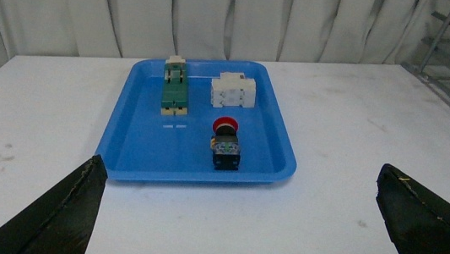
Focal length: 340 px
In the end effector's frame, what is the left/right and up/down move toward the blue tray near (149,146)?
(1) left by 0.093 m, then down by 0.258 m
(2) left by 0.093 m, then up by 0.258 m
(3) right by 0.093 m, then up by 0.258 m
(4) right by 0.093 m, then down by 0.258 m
1
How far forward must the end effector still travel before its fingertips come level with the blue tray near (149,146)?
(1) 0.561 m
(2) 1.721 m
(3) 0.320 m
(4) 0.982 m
3
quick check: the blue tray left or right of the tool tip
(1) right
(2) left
2
